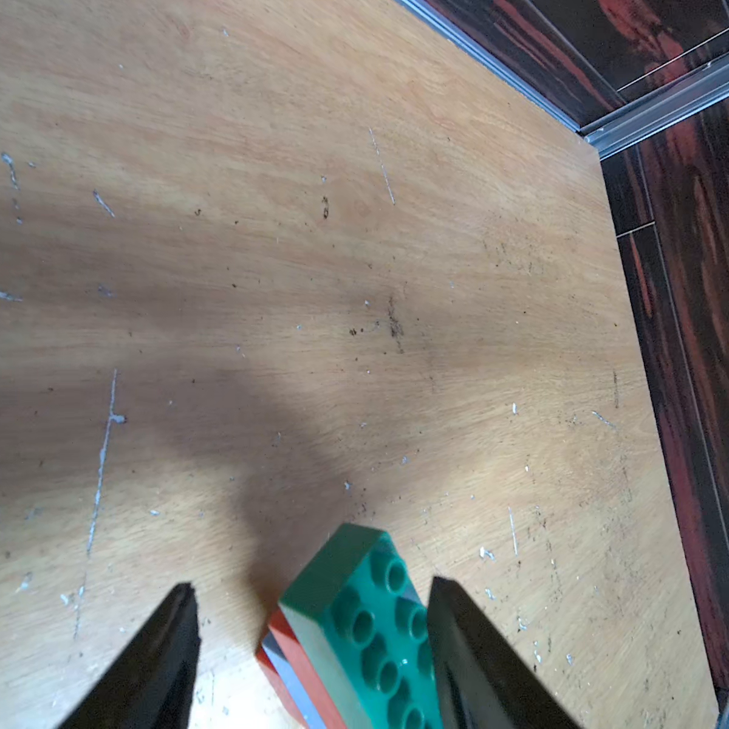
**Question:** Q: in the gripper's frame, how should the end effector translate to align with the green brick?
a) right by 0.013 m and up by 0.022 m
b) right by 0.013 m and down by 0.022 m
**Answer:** b

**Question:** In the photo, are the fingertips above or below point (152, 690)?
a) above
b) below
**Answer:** a

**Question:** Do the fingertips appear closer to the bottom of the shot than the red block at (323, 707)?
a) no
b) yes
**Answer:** a

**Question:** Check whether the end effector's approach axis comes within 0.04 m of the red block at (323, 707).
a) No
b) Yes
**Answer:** a

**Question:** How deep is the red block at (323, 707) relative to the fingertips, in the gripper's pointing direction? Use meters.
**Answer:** 0.011 m

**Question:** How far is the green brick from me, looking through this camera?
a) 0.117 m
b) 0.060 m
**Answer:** a

